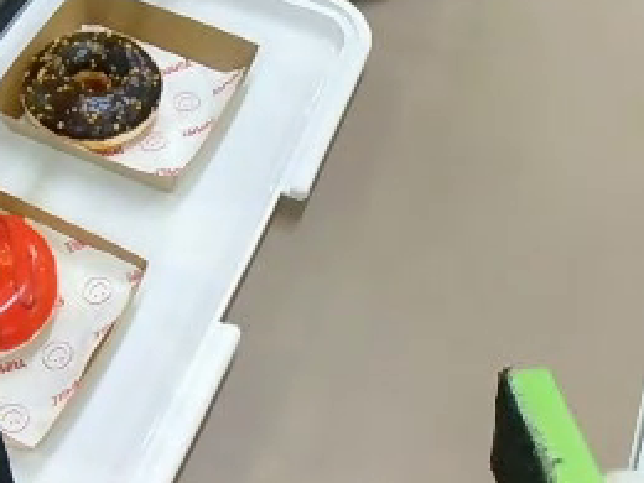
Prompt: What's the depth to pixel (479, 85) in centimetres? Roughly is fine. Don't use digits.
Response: sixty-five centimetres

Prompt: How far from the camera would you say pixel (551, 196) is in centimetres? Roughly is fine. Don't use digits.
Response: sixty-one centimetres

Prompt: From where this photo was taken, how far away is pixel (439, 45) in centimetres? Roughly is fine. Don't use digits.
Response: sixty-seven centimetres

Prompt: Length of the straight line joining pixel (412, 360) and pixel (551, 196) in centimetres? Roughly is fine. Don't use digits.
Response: sixteen centimetres

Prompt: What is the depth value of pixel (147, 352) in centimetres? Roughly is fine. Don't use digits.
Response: fifty centimetres

